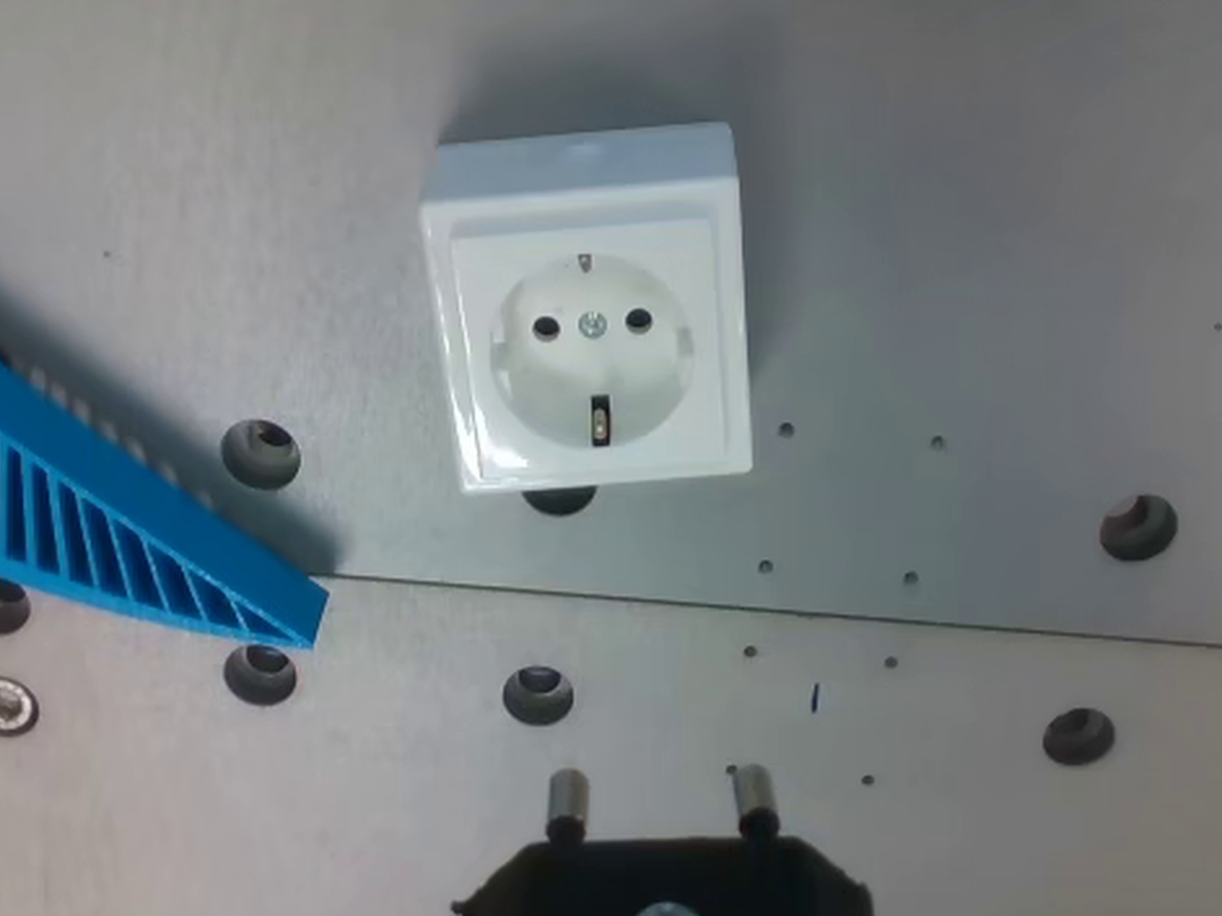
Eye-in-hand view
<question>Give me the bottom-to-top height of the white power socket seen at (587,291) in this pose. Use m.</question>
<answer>0.052</answer>
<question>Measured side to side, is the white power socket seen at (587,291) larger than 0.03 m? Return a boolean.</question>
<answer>true</answer>
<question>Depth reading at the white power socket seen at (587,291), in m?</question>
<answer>0.304</answer>
